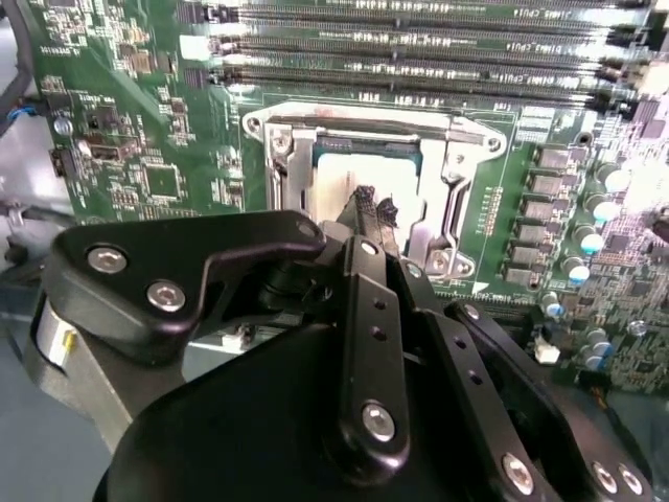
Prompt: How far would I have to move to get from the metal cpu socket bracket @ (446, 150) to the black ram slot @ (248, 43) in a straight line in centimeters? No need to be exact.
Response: 8

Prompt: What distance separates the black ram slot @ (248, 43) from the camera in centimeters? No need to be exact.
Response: 15

